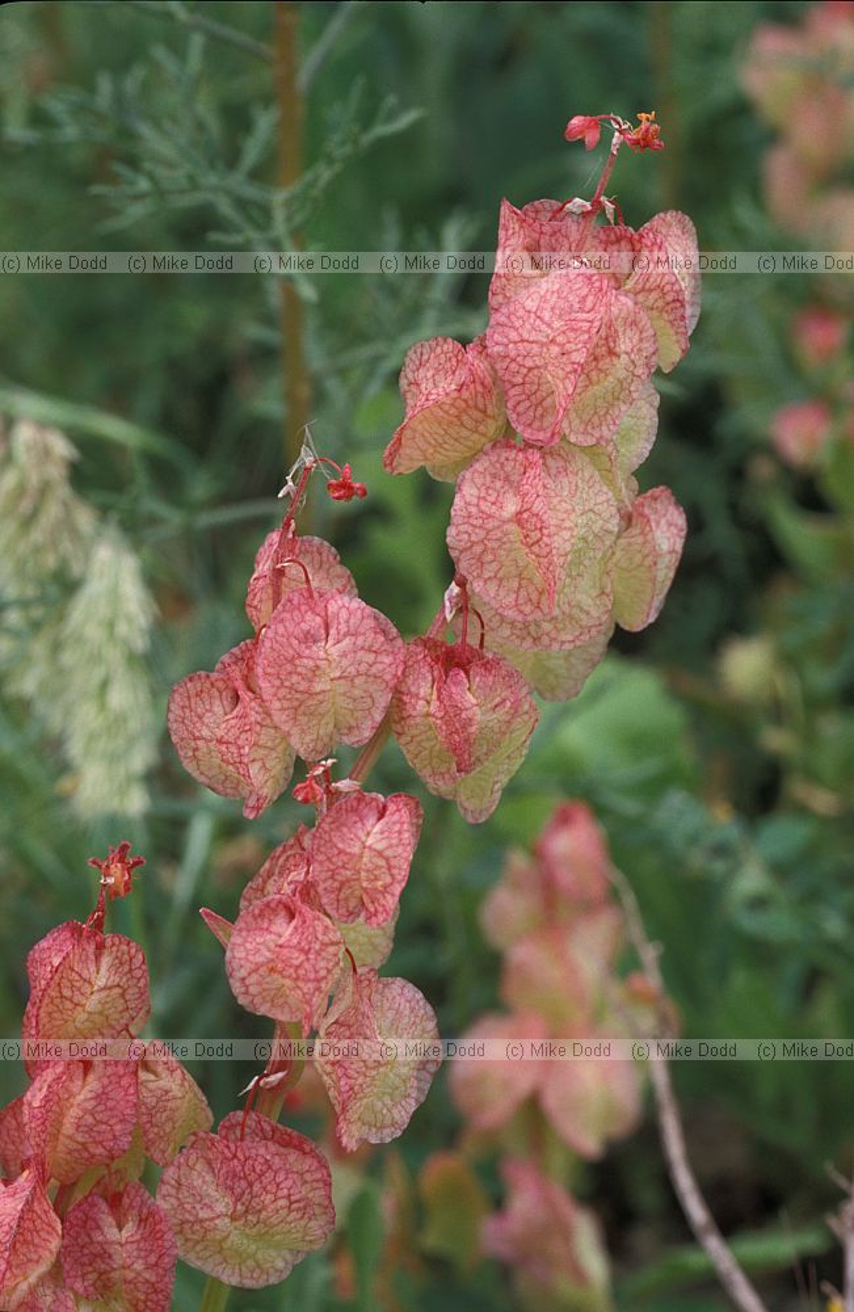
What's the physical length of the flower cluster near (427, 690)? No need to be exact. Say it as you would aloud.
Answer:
five inches
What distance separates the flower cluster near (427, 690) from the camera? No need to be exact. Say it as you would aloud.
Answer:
eleven inches
